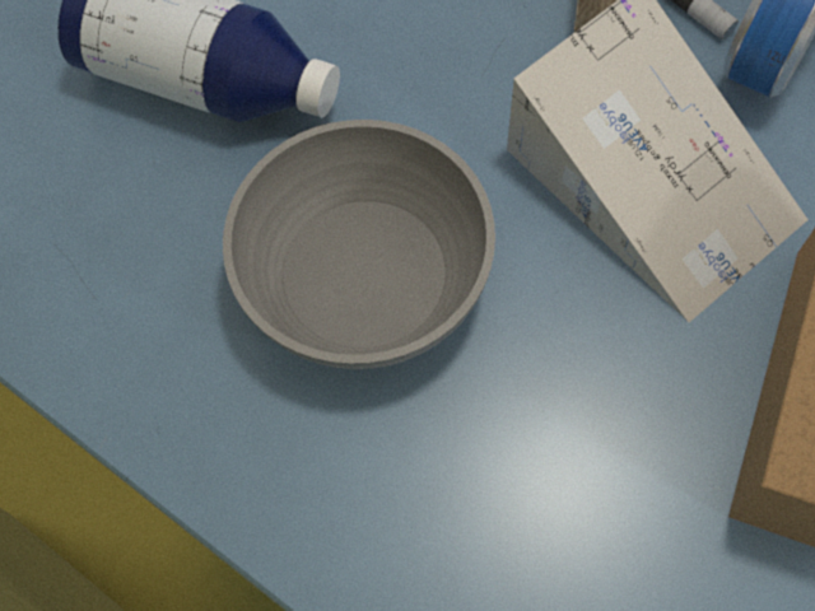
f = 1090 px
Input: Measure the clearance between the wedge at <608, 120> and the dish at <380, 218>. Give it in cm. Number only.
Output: 4.3
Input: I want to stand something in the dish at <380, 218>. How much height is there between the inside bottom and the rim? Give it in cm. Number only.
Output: 4.5
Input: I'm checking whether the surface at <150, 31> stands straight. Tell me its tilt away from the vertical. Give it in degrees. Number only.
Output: 62
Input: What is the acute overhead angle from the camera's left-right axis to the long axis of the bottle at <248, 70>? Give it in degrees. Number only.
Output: 22
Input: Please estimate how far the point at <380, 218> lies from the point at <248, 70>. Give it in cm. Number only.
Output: 10.8
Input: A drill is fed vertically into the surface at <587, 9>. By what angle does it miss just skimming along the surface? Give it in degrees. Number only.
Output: 0
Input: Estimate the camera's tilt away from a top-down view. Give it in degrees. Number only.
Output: 24
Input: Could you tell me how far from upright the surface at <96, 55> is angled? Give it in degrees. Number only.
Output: 18
